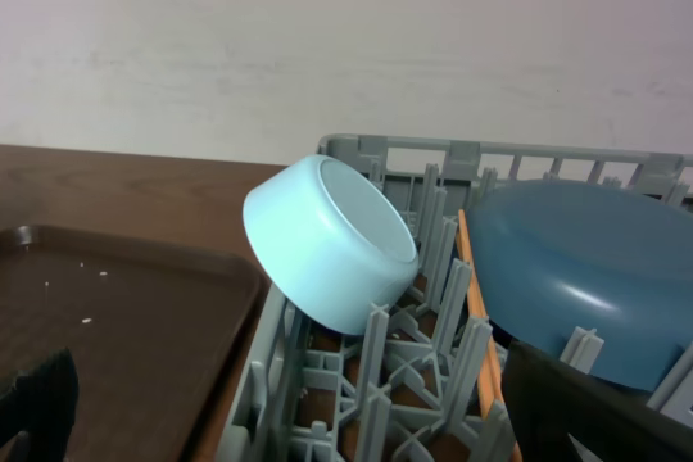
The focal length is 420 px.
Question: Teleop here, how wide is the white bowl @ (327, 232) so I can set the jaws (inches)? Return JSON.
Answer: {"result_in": 4}

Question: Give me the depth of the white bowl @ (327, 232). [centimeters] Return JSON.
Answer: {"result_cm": 22}

